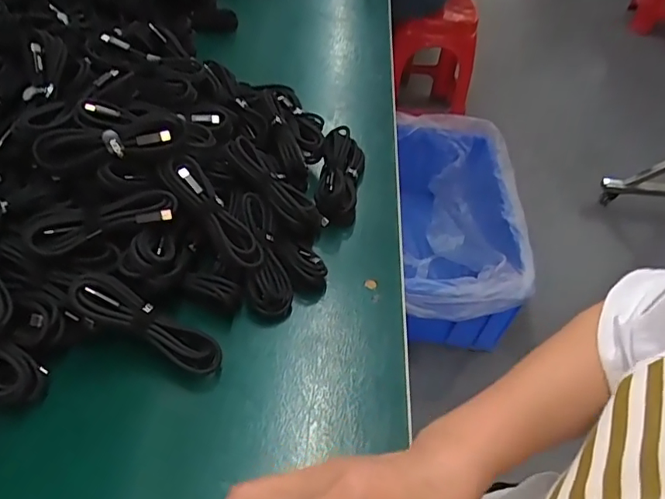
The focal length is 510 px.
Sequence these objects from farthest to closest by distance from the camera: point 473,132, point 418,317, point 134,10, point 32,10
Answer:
1. point 473,132
2. point 418,317
3. point 134,10
4. point 32,10

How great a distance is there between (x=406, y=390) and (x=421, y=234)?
112.5 cm

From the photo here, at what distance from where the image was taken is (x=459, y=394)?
1.25 metres

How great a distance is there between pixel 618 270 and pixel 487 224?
3.249 ft

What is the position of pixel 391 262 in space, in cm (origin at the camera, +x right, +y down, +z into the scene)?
(5.4, 1.2, 46.1)

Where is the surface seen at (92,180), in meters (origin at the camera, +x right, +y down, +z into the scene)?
(-0.192, -0.055, 0.407)

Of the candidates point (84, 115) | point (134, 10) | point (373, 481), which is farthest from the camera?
point (134, 10)

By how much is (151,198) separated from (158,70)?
16.6 cm

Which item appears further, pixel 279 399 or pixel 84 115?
pixel 84 115

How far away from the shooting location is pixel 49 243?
1.229ft

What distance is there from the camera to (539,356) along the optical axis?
1.199 feet

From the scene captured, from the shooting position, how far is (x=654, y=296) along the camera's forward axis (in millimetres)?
333

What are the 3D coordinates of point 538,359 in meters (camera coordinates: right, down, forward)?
(0.147, 0.079, 0.364)

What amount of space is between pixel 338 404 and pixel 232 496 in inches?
5.24

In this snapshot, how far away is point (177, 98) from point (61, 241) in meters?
0.17

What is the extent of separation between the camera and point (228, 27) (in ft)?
2.40

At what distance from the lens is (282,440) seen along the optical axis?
0.35 metres

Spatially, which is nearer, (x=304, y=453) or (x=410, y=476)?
(x=410, y=476)

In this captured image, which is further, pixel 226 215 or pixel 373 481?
pixel 226 215

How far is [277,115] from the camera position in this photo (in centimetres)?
51.2

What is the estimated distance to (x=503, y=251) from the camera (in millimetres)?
1218

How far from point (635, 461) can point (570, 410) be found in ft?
0.36

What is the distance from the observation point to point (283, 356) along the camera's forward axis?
39.5 centimetres
